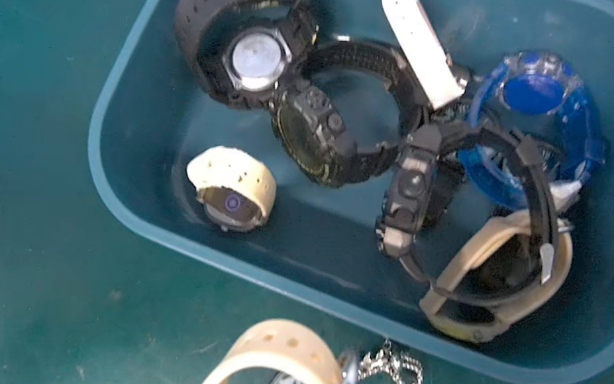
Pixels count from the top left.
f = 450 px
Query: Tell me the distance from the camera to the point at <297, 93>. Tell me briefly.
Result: 8.7 inches.
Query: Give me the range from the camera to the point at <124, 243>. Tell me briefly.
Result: 10.2 inches from the camera.
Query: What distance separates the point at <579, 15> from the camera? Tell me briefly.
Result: 8.2 inches.
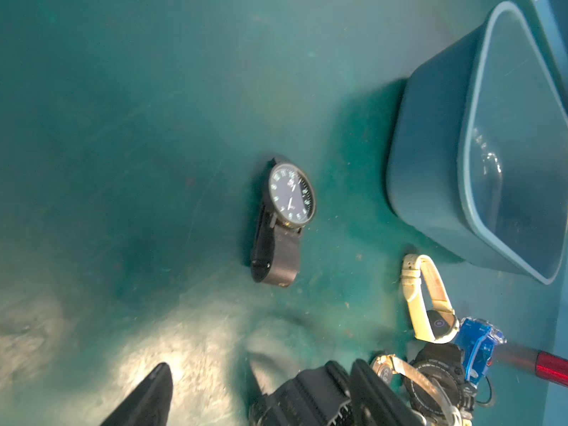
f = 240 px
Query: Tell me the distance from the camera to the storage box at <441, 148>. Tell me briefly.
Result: 6.9 inches.
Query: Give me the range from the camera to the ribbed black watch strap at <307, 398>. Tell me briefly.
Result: 5.1 inches from the camera.
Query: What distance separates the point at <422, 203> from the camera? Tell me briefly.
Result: 7.5 inches.
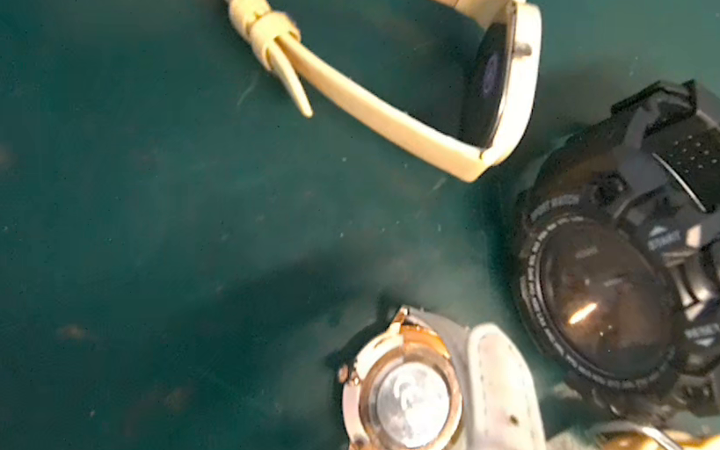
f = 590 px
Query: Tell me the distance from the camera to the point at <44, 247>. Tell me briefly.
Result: 5.1 inches.
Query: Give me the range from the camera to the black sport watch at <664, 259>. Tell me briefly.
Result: 4.5 inches from the camera.
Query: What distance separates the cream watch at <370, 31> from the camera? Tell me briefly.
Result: 5.8 inches.
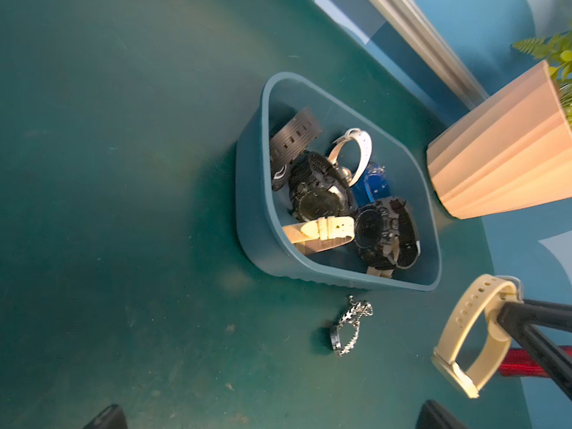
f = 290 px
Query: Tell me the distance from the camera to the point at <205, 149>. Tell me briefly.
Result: 9.8 inches.
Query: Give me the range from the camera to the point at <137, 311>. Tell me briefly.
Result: 7.0 inches from the camera.
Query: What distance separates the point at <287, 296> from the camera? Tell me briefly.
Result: 10.1 inches.
